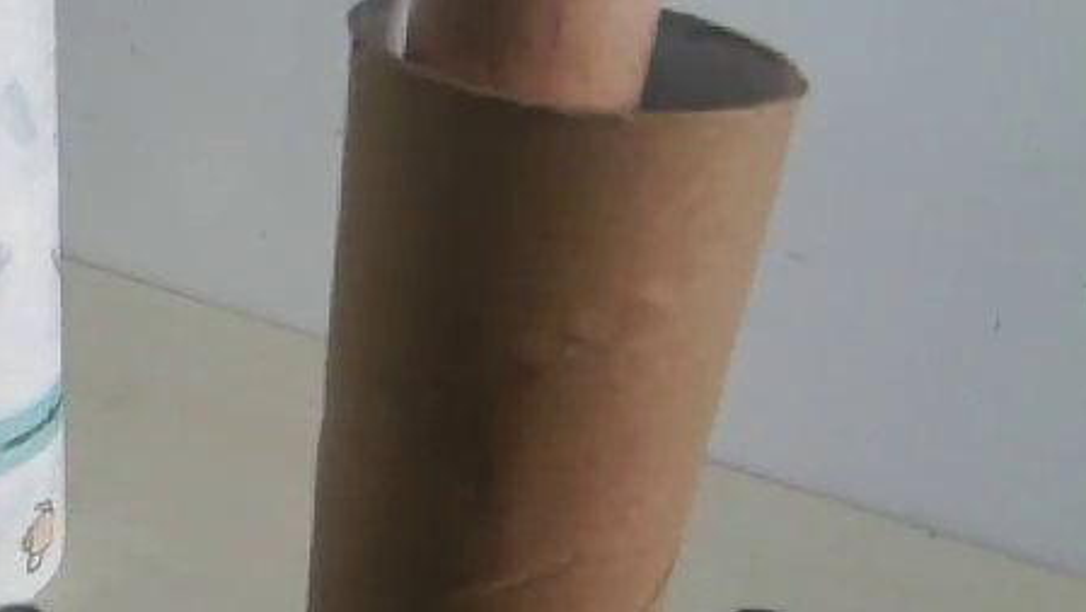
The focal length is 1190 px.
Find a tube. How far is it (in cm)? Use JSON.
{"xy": [523, 518], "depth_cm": 13.4}
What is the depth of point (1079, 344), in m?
0.463
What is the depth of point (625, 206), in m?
0.115
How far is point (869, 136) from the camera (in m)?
0.458
